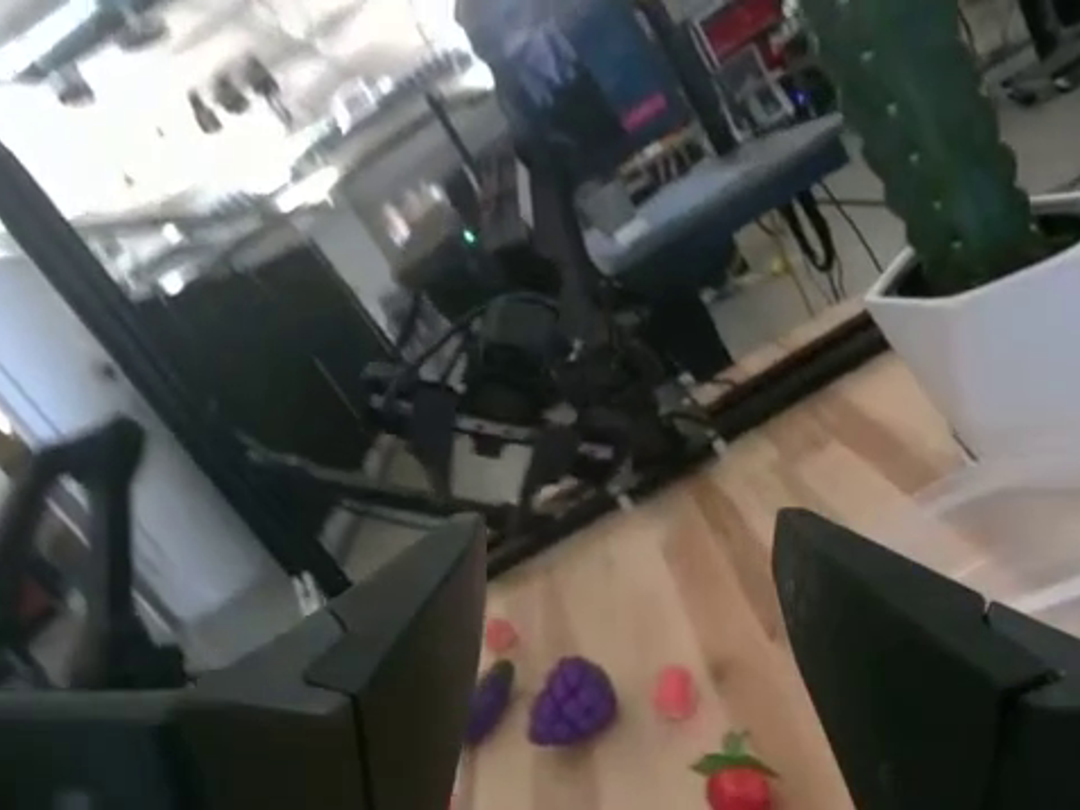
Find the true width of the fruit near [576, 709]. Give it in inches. around 1.8 in
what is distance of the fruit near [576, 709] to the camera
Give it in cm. around 46.1 cm
